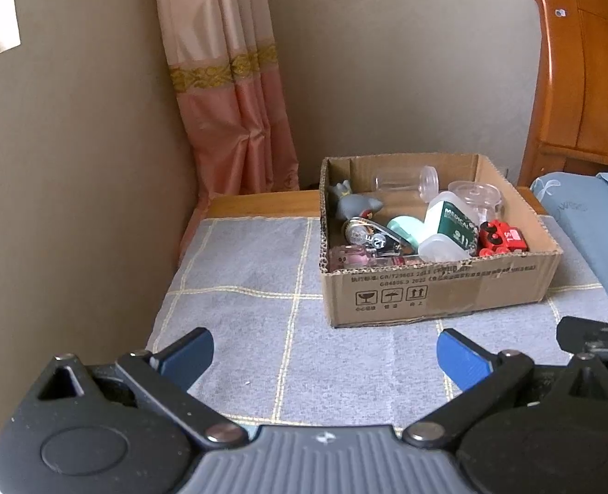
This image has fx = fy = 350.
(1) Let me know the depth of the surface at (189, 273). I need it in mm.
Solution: 429
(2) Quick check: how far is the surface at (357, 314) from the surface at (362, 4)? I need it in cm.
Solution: 84
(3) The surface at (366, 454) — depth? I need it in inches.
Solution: 2
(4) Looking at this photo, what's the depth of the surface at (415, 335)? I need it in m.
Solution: 0.33
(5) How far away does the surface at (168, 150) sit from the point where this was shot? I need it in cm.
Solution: 71
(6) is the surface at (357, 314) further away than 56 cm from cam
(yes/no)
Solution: No
